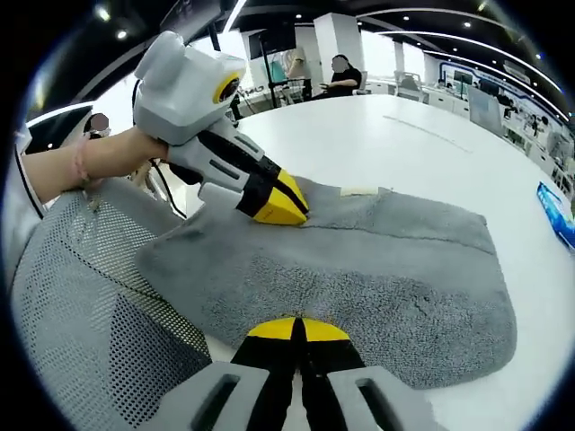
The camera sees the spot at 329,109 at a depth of 56 centimetres.
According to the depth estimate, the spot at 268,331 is 9 centimetres from the camera.
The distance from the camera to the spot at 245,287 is 13 centimetres.
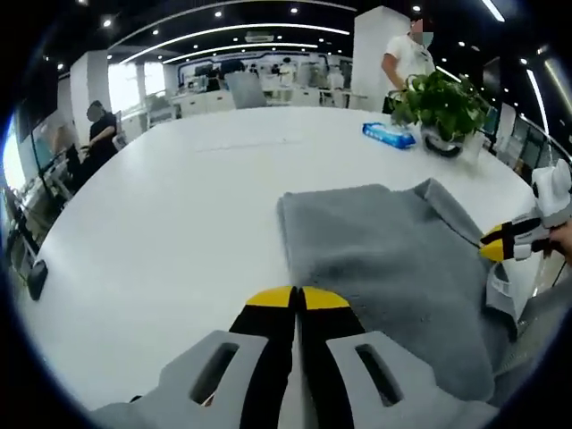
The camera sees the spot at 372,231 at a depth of 21 centimetres.
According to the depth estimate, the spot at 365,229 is 22 centimetres from the camera.
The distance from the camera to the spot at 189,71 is 353 centimetres.
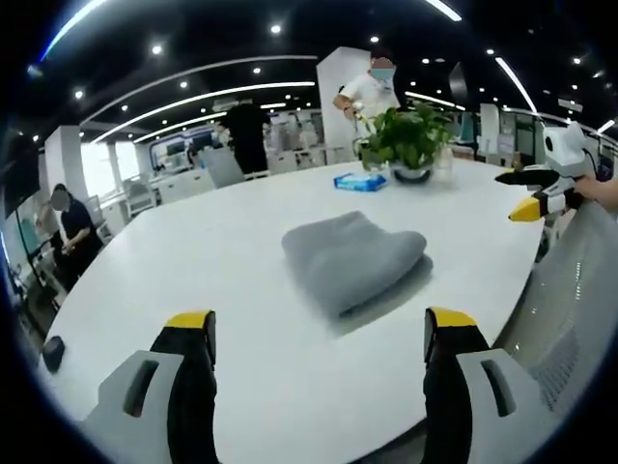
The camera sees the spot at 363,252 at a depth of 27 centimetres.
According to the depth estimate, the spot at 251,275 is 31 centimetres from the camera.
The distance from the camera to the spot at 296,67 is 349 centimetres.
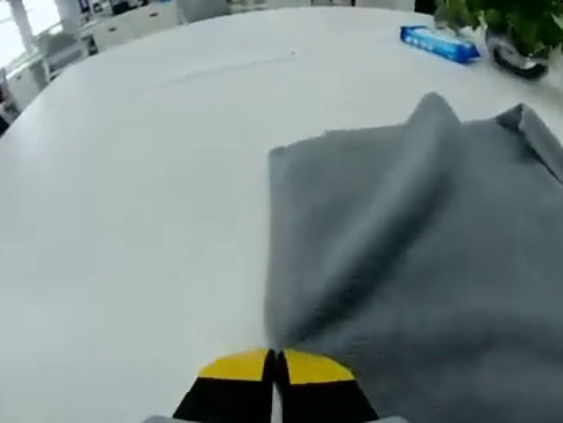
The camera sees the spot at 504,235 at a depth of 16 centimetres.
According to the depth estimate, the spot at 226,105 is 31 centimetres from the camera.
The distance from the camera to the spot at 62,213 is 22 centimetres.
